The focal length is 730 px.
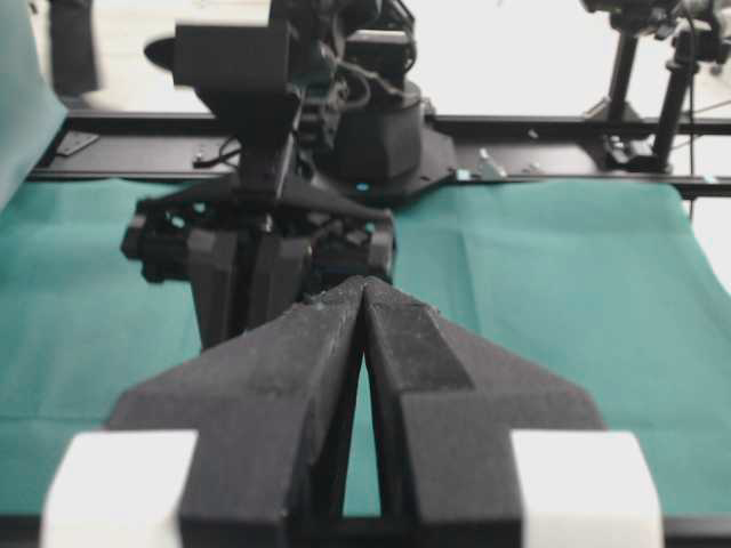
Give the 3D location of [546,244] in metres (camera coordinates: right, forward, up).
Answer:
(0.160, 0.598, 0.020)

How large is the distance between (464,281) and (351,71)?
0.184 metres

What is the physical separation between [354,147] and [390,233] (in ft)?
1.014

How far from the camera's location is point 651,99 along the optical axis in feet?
2.856

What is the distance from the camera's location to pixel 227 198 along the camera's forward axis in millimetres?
330

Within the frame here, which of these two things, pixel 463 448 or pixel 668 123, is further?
pixel 668 123

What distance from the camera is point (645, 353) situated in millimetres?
498

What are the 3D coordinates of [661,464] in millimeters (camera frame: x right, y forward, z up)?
(182, 426, -115)

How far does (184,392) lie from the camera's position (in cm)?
6.1

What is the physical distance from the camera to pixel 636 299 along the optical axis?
0.543 m

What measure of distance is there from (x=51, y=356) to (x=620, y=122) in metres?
0.601

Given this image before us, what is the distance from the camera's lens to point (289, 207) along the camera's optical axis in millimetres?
330

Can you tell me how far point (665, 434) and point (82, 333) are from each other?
0.385 meters

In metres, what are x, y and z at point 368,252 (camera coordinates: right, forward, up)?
(0.007, 0.330, 0.007)

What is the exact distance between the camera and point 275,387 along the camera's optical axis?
65mm

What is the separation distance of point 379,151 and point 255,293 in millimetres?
350

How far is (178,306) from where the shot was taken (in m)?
0.524

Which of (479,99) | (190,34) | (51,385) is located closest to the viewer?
(190,34)

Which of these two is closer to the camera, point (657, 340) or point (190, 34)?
point (190, 34)

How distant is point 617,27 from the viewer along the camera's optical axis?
0.637 m

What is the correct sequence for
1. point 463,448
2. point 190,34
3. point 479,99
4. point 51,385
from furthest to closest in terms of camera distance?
point 479,99, point 51,385, point 190,34, point 463,448

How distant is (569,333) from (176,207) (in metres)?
0.300

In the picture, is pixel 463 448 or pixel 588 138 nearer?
pixel 463 448
